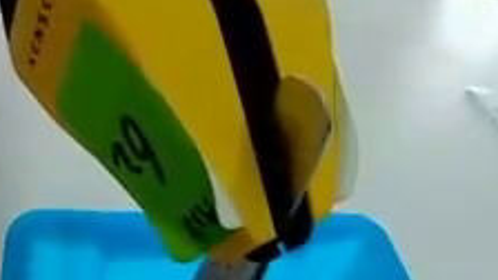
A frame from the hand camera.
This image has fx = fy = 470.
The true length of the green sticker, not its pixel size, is 30 millimetres.
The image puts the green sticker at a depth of 59 millimetres.
